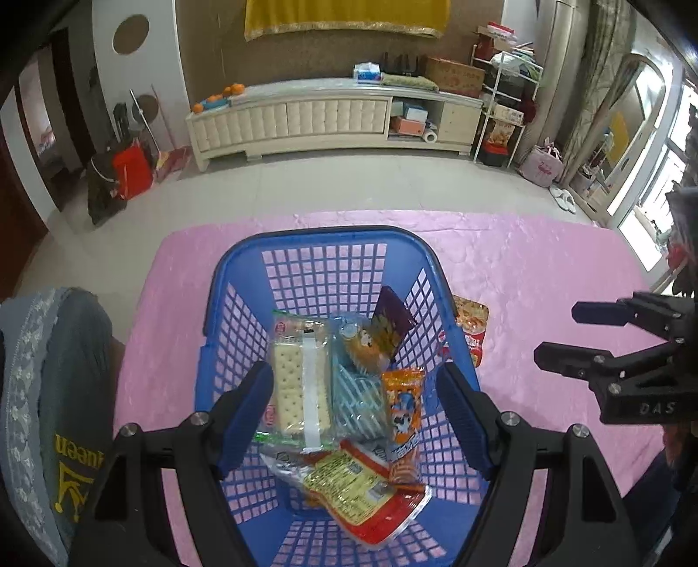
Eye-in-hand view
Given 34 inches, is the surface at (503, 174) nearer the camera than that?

No

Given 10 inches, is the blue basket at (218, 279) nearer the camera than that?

Yes

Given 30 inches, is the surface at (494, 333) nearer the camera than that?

Yes

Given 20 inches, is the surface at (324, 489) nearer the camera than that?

Yes

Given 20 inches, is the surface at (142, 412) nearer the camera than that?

Yes

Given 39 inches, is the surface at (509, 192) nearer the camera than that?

No

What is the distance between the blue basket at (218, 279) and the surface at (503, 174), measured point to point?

A string stretched from the blue basket at (218, 279) to the surface at (503, 174) would measure 72.1 inches.

